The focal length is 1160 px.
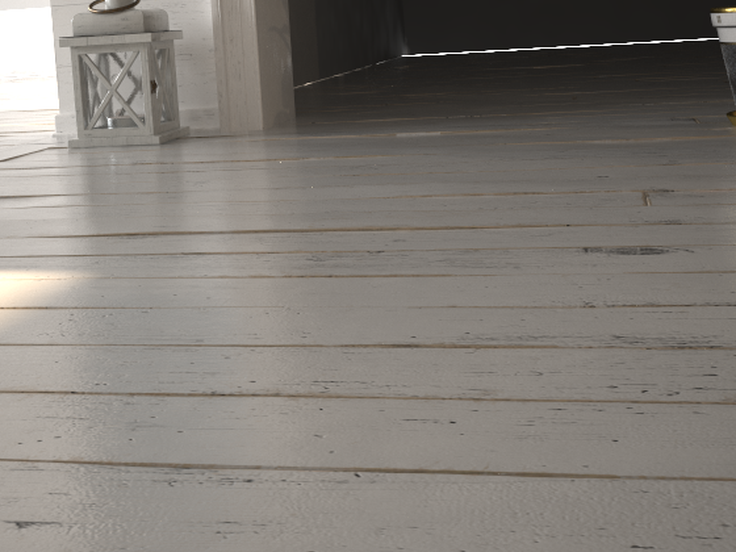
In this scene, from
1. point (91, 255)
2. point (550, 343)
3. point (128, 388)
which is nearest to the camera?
point (128, 388)

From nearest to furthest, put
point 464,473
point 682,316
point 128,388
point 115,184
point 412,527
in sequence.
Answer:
point 412,527, point 464,473, point 128,388, point 682,316, point 115,184

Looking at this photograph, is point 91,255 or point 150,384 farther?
point 91,255

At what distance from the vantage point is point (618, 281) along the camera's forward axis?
1.39 metres

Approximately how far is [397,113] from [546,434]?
3.05m

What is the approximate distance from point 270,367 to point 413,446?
26cm

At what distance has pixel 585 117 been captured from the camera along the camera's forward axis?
3361 mm

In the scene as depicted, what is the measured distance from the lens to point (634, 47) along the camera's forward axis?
812cm

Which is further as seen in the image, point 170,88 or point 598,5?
point 598,5

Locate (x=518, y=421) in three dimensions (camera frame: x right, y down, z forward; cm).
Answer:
(12, 11, 95)

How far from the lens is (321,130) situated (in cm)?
343

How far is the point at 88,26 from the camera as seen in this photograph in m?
3.29

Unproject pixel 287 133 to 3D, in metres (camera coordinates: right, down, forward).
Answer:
(-0.24, -0.42, 3.41)

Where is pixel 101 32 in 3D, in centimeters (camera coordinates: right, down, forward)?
(-77, -70, 329)

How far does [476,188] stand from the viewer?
84.0 inches

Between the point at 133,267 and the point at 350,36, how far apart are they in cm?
574

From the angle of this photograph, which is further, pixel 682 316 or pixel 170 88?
pixel 170 88

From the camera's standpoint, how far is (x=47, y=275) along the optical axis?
1.60m

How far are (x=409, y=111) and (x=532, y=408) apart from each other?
3067 millimetres

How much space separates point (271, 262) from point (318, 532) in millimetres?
862

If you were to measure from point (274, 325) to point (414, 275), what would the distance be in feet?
0.87

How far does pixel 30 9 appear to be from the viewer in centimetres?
988

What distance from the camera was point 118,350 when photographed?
3.96 feet
